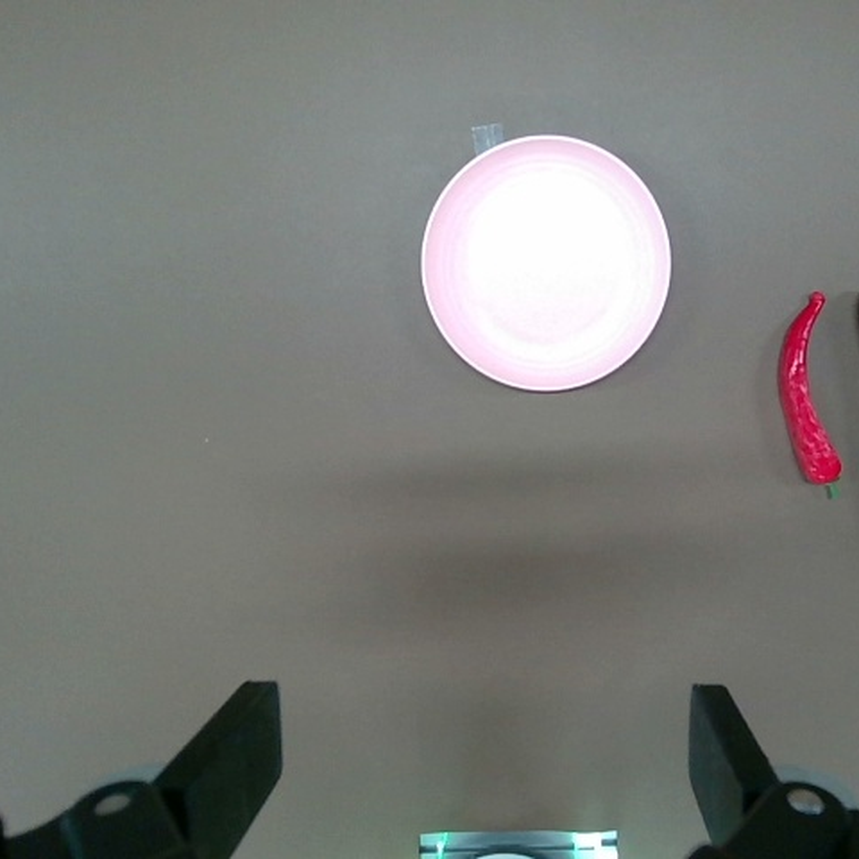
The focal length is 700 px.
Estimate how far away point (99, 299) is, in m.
0.576
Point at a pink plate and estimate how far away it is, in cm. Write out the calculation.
Position in the image: (548, 240)
Edges: (546, 136), (546, 391)
Apparent size = 391 - 136 = 255 px
Real size ≈ 19.8 cm
Depth = focal length × real size / apparent size = 700 × 19.8 / 255 = 54.4 cm
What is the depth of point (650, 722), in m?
0.644
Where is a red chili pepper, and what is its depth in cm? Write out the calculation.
Position in the image: (815, 451)
Edges: (799, 315), (815, 482)
Apparent size = √((815 - 799)² + (482 - 315)²) = 168 px
Real size ≈ 14.2 cm
Depth = focal length × real size / apparent size = 700 × 14.2 / 168 = 59.2 cm
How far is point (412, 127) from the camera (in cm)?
54.7
